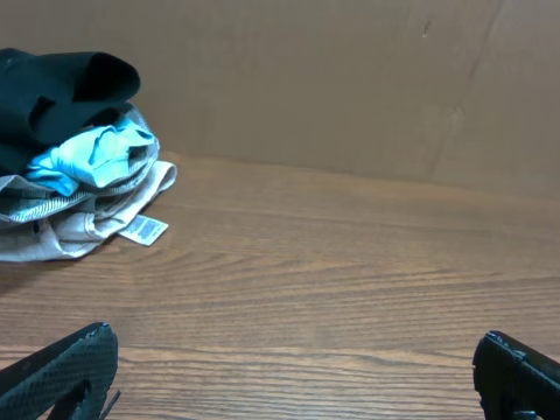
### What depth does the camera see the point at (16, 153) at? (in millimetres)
291 millimetres

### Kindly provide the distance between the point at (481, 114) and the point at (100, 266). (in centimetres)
59.7 centimetres

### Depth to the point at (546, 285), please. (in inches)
17.6 inches

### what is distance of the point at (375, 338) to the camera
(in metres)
0.331 metres

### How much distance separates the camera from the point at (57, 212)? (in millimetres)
335 millimetres

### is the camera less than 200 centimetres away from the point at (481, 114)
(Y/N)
Y

